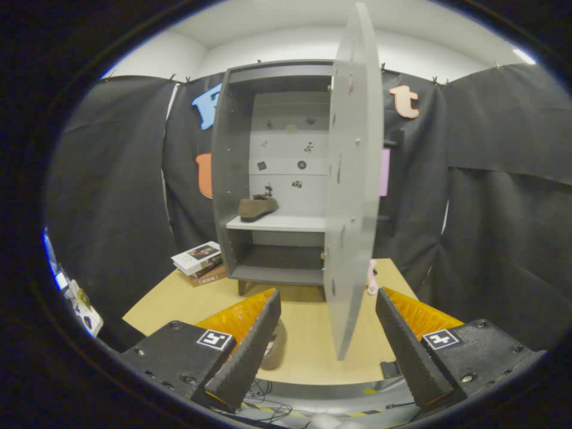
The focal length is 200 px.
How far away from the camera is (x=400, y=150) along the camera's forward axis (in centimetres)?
26.7

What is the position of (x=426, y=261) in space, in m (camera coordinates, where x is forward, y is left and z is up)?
(0.310, -0.280, -0.109)

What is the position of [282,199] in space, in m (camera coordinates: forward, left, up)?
(0.225, 0.005, 0.020)

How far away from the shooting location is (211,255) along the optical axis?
9.19 inches

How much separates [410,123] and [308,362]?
0.395 metres

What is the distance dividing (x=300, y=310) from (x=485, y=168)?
1.087 ft

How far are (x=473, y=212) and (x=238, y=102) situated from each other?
366mm

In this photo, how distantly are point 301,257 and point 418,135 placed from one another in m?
0.295

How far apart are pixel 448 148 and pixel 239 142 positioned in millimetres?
333

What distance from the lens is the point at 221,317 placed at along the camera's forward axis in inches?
3.29

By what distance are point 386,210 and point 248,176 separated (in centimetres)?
23.5

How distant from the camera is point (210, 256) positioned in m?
0.231

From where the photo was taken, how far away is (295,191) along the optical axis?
8.70 inches

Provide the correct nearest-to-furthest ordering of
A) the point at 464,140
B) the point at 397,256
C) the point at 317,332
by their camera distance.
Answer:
the point at 317,332 → the point at 464,140 → the point at 397,256

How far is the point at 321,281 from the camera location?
16.7 centimetres

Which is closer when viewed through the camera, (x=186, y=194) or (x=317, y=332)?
(x=317, y=332)

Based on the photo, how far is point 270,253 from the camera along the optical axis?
0.230 meters

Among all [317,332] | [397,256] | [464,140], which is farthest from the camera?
[397,256]

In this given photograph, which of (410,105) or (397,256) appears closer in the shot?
(410,105)

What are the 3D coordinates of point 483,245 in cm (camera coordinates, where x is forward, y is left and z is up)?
(17.5, -29.1, -5.2)

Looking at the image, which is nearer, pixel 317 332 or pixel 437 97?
pixel 317 332

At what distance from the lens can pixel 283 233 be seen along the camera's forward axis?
24.6 cm

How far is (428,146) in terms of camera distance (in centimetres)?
24.9
